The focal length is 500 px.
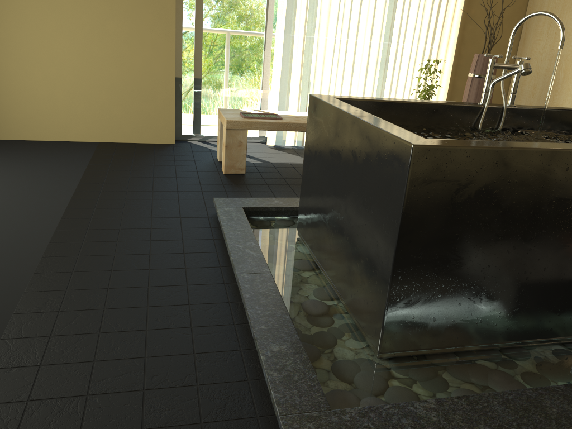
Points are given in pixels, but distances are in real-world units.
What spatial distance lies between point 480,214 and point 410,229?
0.23 m

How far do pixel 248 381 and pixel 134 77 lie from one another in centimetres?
329

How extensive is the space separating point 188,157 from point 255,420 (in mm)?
2892

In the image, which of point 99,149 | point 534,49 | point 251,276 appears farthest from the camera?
point 534,49

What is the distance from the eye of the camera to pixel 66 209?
2.75 metres

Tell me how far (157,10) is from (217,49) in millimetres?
602

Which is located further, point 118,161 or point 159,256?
point 118,161

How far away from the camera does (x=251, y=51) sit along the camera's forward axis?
4458 millimetres

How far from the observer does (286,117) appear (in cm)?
380

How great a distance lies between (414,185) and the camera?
144cm

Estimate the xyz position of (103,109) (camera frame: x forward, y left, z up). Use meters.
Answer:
(4.18, 1.54, 0.82)

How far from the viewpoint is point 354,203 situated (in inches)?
72.0

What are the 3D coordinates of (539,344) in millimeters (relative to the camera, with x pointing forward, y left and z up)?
(1802, -924, -500)

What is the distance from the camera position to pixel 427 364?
166 centimetres

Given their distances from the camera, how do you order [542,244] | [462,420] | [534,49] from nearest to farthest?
[462,420] < [542,244] < [534,49]

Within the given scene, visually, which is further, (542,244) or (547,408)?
(542,244)

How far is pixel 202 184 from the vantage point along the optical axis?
11.1 feet

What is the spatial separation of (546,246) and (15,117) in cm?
399

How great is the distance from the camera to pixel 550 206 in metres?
1.59

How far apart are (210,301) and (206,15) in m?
3.10

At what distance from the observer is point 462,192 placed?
4.90ft

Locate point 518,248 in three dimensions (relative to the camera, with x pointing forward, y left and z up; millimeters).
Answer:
(1616, -759, -135)

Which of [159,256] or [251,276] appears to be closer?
[251,276]
